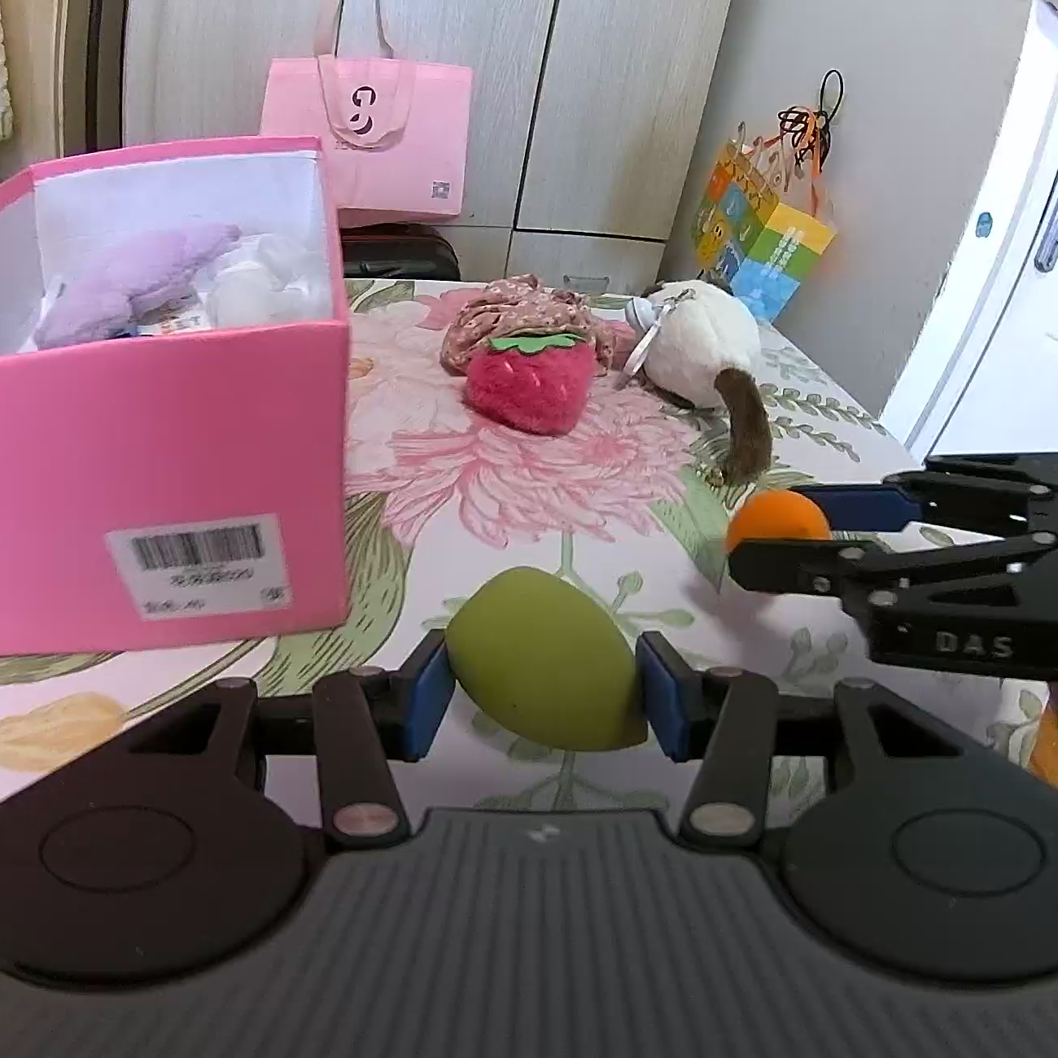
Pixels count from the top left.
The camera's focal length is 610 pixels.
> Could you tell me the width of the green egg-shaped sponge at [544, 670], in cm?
~5.2 centimeters.
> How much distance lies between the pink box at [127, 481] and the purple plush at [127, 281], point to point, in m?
~0.197 meters.
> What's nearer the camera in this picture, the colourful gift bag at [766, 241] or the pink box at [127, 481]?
The pink box.
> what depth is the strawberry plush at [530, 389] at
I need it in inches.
~11.1 inches.
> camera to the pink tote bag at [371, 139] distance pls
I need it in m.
~0.731 meters.
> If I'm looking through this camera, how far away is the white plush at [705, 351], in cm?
~30.6 centimeters.
